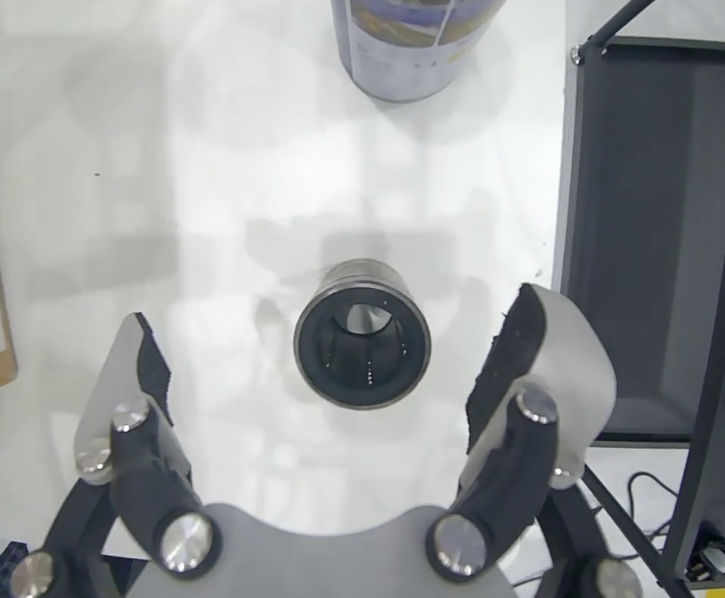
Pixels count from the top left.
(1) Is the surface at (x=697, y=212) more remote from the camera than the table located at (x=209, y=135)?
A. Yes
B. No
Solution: A. Yes
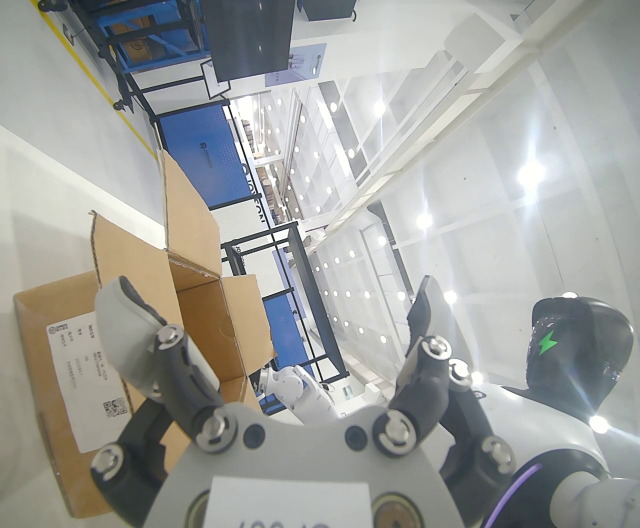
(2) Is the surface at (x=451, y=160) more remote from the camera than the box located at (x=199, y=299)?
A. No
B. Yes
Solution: B. Yes
